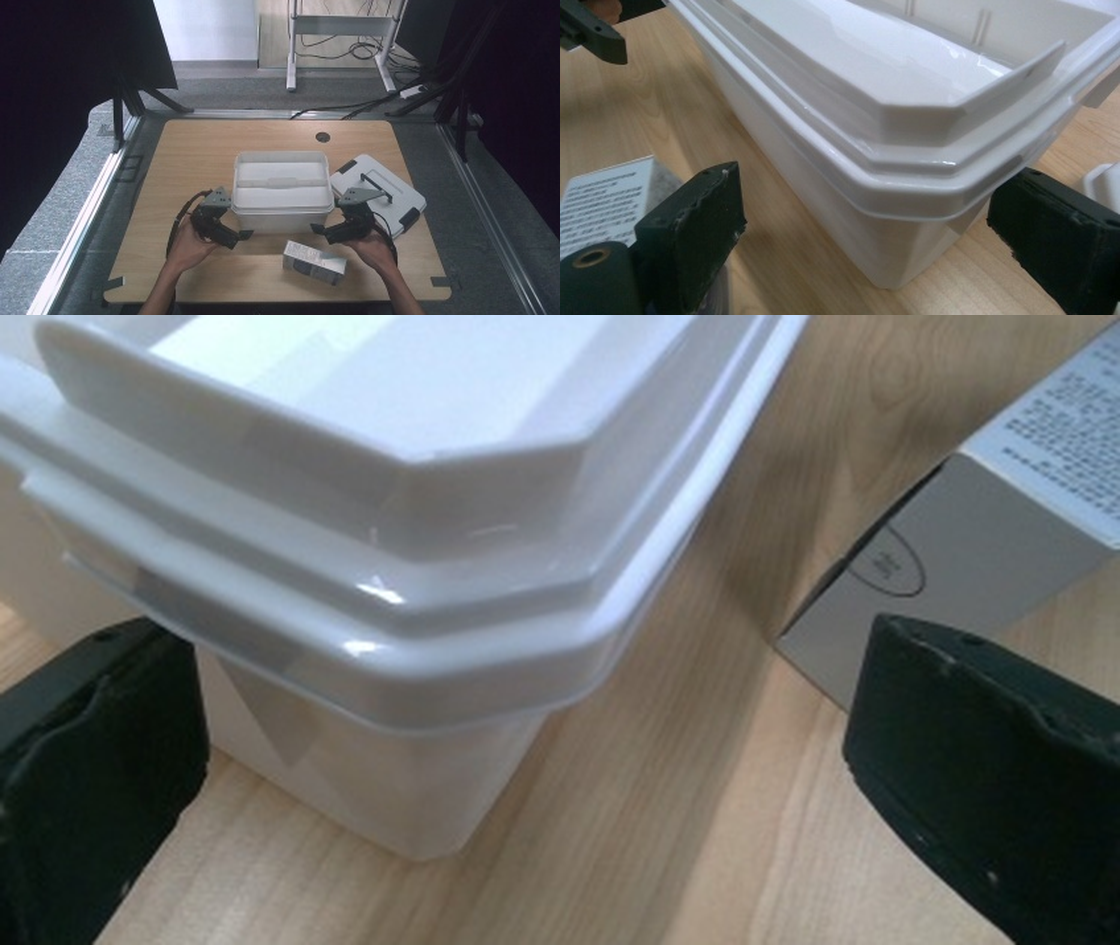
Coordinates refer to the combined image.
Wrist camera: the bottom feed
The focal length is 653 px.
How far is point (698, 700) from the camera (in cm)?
20.2
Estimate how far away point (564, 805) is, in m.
0.181
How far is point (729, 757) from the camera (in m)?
0.193
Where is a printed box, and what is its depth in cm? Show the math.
Position in the image: (968, 508)
Edge pixels: (936, 469), (1039, 601)
Apparent size = sqrt((1039 - 936)^2 + (601 - 469)^2) = 167 px
True size: about 3.7 cm
Distance from the camera = focal length * true size / apparent size = 653 * 3.7 / 167 = 14.5 cm
